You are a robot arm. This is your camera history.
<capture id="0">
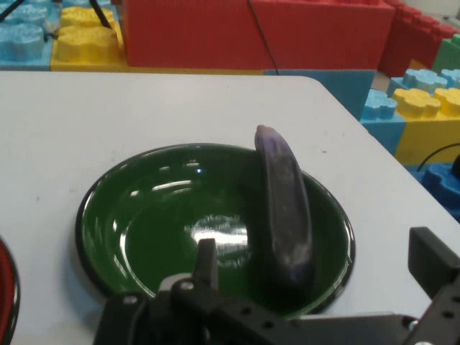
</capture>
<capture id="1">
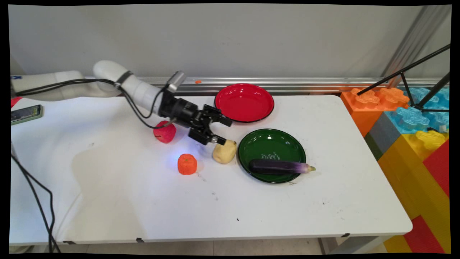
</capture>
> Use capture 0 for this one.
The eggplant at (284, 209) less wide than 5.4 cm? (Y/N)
Y.
